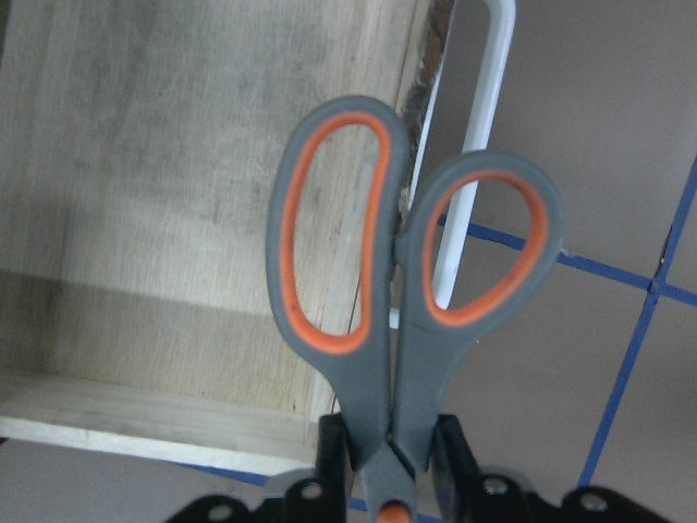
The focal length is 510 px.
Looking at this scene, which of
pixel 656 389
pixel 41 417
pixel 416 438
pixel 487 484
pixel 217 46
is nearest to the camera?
pixel 487 484

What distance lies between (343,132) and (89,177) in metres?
0.128

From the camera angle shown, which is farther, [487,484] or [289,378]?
[289,378]

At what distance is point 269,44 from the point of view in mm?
248

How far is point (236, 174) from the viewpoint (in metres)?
0.256

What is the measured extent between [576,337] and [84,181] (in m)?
0.363

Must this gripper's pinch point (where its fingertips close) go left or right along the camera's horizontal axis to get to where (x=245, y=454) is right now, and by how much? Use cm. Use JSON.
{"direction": "left", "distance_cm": 5.9}

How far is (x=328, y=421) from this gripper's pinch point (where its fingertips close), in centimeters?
2.1

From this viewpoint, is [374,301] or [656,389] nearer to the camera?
[374,301]

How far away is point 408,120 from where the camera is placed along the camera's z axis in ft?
0.690

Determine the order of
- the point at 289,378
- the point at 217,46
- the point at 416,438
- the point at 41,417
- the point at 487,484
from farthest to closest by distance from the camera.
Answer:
the point at 289,378, the point at 217,46, the point at 41,417, the point at 416,438, the point at 487,484

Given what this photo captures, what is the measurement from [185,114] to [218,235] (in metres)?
0.062

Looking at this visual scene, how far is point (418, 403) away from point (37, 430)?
178mm

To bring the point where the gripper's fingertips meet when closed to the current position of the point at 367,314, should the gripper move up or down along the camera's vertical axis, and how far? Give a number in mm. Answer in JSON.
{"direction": "up", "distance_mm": 44}

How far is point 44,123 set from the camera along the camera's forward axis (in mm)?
243

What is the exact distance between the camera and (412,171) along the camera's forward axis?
220 millimetres

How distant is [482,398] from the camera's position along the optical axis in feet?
1.340

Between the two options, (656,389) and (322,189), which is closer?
(322,189)

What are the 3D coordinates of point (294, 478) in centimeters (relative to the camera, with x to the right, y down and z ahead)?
(-1.3, 5.2, 12.1)

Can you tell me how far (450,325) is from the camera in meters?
0.132

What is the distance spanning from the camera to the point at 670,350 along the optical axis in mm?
409

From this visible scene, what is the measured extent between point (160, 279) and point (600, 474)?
385 millimetres

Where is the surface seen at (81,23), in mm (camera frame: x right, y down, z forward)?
(-127, -114, 239)

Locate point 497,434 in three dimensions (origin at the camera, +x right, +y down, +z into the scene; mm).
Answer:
(120, 139, 413)

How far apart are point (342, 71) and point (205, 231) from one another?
0.107 m

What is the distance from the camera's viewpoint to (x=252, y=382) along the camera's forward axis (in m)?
0.274

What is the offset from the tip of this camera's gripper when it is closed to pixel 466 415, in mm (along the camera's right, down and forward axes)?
(82, 66, 249)
